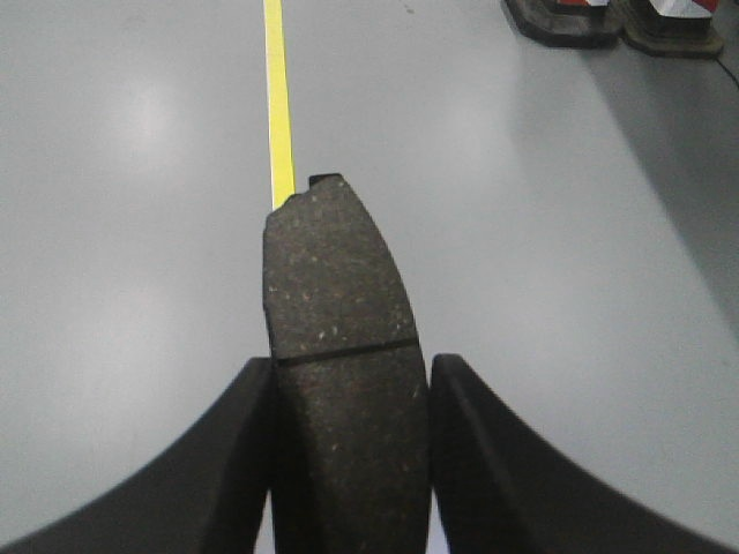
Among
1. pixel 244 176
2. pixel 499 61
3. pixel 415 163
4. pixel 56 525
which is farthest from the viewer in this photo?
pixel 499 61

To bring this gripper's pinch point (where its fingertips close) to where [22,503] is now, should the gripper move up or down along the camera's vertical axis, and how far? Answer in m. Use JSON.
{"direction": "down", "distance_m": 0.354}

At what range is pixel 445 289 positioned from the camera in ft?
3.990

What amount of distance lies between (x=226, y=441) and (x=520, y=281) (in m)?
1.228

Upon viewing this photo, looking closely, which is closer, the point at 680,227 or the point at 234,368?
the point at 234,368

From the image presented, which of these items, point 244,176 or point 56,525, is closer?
point 56,525

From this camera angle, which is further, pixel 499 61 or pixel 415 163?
pixel 499 61

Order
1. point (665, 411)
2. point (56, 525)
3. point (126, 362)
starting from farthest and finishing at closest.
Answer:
point (665, 411)
point (126, 362)
point (56, 525)

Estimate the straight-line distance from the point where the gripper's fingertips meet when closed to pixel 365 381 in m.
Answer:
0.005

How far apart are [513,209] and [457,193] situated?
138 mm

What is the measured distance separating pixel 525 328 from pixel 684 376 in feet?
1.078

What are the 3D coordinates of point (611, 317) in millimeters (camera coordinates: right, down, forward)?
(548, 143, 1228)

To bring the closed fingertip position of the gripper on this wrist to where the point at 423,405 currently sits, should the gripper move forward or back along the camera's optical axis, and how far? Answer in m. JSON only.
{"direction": "back", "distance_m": 0.029}

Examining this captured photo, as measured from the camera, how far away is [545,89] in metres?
1.681

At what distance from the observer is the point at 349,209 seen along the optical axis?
0.148m

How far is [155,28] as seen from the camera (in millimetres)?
1619

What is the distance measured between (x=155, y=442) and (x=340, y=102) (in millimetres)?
981

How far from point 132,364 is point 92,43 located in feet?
3.201

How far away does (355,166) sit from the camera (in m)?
1.400

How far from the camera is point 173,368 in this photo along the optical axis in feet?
3.364

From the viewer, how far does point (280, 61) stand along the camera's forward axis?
1605 millimetres

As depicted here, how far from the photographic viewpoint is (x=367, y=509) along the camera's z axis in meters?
0.117

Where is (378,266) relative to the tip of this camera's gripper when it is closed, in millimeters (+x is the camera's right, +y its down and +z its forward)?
(5, -27, 19)

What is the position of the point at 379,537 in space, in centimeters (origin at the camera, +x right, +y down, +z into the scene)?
(0.5, 5.7, 11.4)

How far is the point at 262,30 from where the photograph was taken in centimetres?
167.5

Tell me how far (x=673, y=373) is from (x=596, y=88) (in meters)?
0.917

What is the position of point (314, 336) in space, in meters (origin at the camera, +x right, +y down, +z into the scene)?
(-0.009, 0.020, 0.132)
